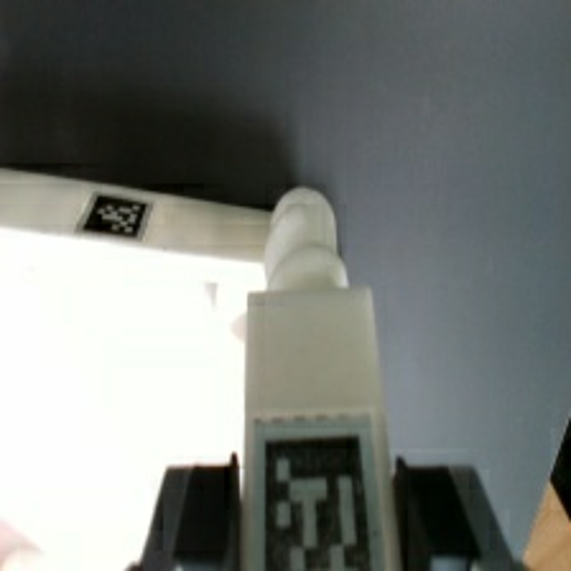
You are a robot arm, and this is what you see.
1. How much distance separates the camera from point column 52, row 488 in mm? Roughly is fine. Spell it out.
Two hundred thirteen millimetres.
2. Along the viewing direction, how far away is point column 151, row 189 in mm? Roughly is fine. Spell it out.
One hundred seventy-eight millimetres.
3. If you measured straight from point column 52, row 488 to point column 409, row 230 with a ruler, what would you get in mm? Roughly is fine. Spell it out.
One hundred ninety-nine millimetres.
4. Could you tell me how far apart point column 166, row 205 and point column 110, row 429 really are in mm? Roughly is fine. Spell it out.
Eighty millimetres.
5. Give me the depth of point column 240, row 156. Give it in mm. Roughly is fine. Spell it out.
One hundred seventy-seven millimetres.
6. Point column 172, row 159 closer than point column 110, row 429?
Yes.
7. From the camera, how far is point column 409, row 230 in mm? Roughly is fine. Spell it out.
One hundred ninety-six millimetres.
